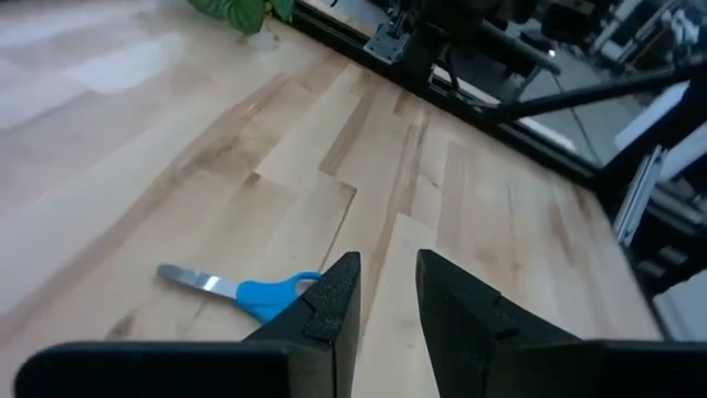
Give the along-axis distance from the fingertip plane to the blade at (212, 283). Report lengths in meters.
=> 0.09 m in the pointing direction.
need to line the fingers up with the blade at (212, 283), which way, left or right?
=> left
